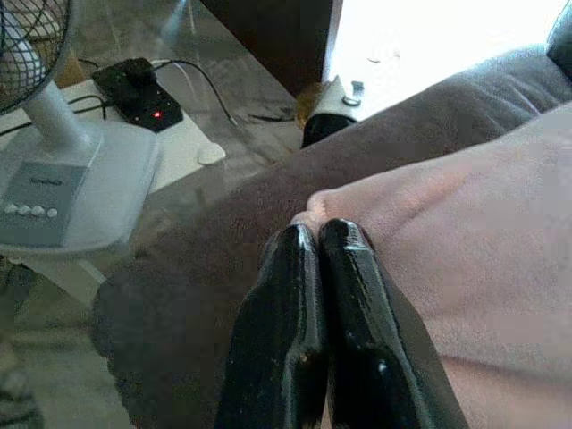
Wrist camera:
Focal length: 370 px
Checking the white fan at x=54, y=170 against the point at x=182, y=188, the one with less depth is the white fan at x=54, y=170.
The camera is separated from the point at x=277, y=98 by 124.1 centimeters.
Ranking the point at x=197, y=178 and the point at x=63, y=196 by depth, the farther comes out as the point at x=197, y=178.
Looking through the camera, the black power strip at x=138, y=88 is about 68.4 centimeters away.
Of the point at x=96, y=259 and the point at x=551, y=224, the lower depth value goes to the point at x=551, y=224.
